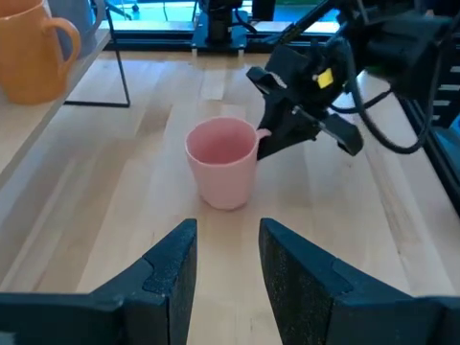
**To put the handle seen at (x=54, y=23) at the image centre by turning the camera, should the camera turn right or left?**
Left.

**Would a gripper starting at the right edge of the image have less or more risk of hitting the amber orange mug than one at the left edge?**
Less.

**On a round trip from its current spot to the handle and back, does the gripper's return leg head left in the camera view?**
No.

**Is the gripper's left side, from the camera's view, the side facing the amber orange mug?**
Yes.

